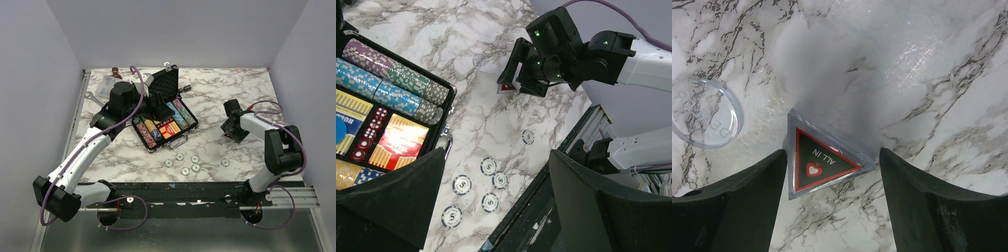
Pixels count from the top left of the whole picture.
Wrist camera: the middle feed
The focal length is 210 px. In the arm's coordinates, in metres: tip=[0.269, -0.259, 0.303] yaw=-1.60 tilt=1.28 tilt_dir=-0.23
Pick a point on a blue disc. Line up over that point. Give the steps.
Blue disc: pixel (338, 131)
Where the gripper would land: (415, 182)
Offset right in the picture ≈ -0.124 m
Offset up in the picture ≈ 0.062 m
Picture right, in the arm's axes = (cos(yaw), sin(yaw)) = (cos(-1.60), sin(-1.60)) = (-0.029, -1.000)
Picture up, in the arm's axes = (-sin(yaw), cos(yaw)) = (1.000, -0.029)
Move = offset right * picture right + offset up * picture up = -0.124 * (-0.029, -1.000) + 0.062 * (1.000, -0.029) = (0.066, 0.122) m
Goal = tip + move = (0.269, -0.259) + (0.066, 0.122) = (0.335, -0.137) m
Length of the move = sqrt(0.066^2 + 0.122^2) = 0.139 m
Already lined up (within 0.02 m)? 0.139 >= 0.02, so no
